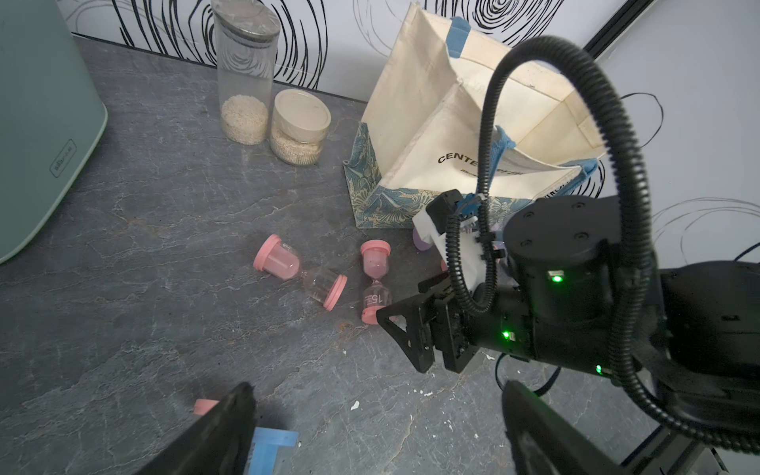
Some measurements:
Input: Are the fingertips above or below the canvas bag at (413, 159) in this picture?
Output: Below.
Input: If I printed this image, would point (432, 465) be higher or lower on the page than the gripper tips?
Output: Lower.
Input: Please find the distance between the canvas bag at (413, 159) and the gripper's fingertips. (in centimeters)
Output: Approx. 27.6 cm.
